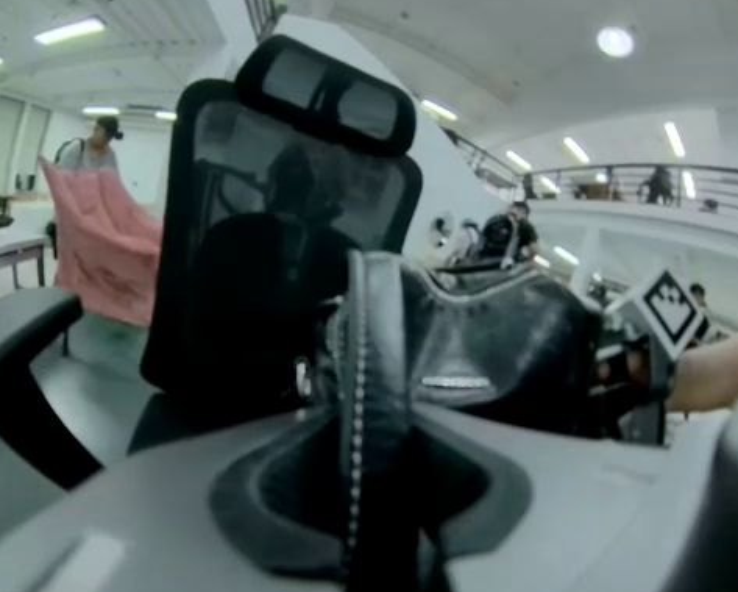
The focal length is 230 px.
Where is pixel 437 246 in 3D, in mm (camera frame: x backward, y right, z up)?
(-3193, 965, 699)

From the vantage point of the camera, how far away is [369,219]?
0.461 meters

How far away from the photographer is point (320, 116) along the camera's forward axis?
0.378 m

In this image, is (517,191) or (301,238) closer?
(301,238)

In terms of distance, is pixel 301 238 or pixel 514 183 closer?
pixel 301 238

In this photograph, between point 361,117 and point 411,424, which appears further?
point 361,117

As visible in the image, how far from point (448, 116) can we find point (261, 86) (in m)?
5.945

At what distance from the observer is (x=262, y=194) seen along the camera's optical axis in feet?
1.143

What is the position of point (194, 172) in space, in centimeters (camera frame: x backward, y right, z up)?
(-28.4, -26.8, 18.9)

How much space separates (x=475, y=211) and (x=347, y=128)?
12.046 ft

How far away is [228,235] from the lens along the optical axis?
326 mm

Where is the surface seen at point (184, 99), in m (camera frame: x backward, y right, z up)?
(-0.249, -0.298, 0.318)

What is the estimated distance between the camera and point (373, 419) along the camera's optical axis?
8.8 cm

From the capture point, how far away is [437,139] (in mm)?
2788

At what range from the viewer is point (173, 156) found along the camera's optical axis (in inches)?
10.35

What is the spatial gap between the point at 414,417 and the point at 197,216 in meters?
0.385

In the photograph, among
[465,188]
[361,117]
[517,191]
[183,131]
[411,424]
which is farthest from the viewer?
[517,191]

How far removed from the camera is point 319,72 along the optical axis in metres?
0.336

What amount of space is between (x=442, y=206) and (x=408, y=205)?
2.932 m

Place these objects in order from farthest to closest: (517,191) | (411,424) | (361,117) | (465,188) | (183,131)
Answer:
(517,191)
(465,188)
(361,117)
(183,131)
(411,424)

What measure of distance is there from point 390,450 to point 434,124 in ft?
12.026

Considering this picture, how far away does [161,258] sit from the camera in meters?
0.272
